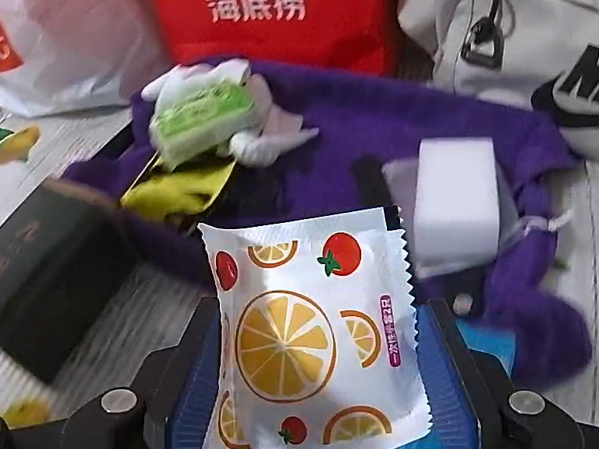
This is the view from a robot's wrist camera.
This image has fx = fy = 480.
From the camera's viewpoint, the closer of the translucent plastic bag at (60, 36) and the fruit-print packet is the fruit-print packet.
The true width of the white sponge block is 4.9 centimeters.
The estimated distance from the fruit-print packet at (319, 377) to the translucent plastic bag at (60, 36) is 43.1 centimeters.
